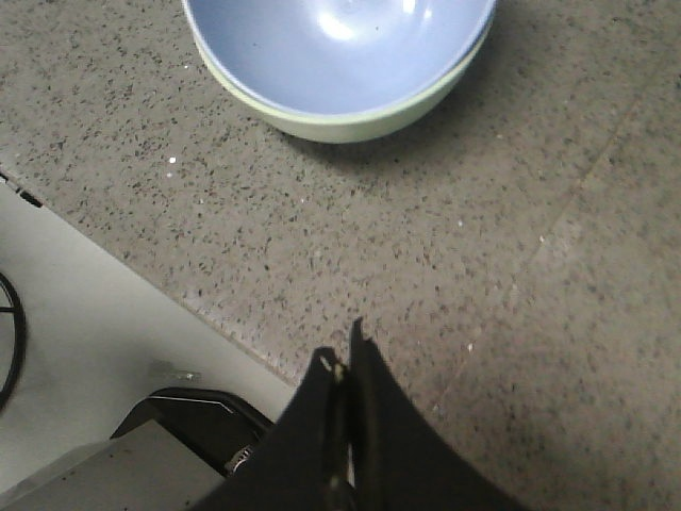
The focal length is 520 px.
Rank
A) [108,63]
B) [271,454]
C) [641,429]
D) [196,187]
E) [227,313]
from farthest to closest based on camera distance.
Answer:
[108,63] → [196,187] → [227,313] → [641,429] → [271,454]

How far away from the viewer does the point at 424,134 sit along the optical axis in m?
0.258

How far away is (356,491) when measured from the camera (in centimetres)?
10.2

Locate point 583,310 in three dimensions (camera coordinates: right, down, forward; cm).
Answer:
(10.3, 2.8, 22.5)

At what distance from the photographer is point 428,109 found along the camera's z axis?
0.723 feet

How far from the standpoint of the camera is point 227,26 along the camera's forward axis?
228mm

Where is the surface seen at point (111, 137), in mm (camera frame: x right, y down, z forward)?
(-123, -56, 278)

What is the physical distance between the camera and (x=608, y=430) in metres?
0.210

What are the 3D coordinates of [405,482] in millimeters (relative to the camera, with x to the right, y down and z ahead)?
(8, 30, 66)

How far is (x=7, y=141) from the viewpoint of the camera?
28.5cm

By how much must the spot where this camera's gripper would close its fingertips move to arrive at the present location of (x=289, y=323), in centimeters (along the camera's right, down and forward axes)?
(-2.6, 0.4, 12.1)

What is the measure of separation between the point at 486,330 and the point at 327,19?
177 millimetres

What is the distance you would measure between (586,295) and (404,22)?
158mm

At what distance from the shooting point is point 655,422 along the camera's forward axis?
20.9 cm

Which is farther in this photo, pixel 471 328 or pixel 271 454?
pixel 471 328

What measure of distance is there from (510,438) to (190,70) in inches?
9.46

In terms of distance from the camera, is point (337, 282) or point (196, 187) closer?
point (337, 282)

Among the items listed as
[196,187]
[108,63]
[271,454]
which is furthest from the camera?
[108,63]

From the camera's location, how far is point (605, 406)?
0.213 m

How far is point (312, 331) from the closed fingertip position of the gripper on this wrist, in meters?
0.120

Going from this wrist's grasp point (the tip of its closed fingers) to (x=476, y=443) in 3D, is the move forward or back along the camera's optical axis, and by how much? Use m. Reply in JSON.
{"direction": "forward", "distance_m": 0.097}

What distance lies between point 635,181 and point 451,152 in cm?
8.3

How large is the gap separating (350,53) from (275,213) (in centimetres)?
9.1

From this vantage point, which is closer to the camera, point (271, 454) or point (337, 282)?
point (271, 454)

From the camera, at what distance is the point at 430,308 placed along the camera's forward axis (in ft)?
0.763

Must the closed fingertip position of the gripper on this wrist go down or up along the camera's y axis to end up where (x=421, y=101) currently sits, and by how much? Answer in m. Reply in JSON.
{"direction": "up", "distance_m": 0.088}

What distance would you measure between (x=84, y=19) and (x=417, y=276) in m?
0.244
